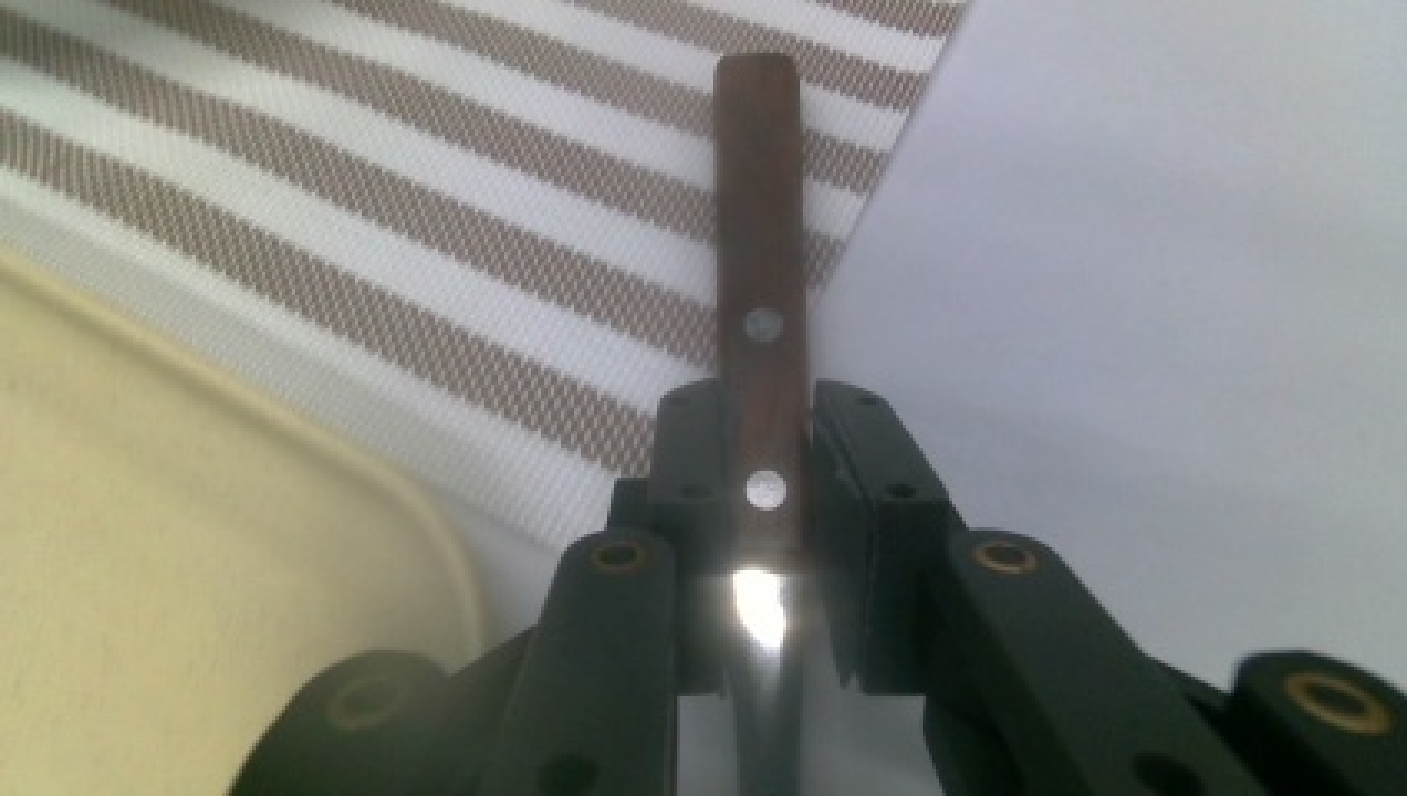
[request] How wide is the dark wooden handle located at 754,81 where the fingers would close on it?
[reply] Probably around 11 mm.
